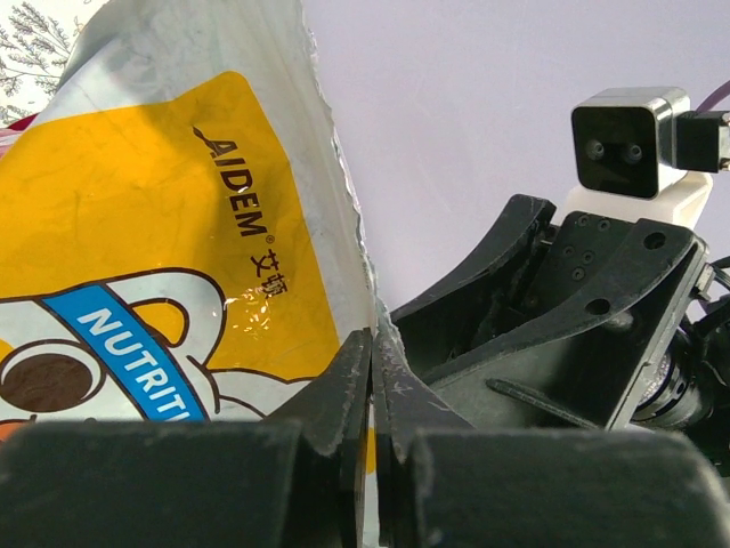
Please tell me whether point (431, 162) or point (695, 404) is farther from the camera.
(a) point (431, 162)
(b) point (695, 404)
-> (a) point (431, 162)
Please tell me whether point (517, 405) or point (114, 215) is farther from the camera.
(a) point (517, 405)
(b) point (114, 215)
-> (a) point (517, 405)
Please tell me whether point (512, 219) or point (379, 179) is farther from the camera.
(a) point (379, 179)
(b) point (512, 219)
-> (a) point (379, 179)
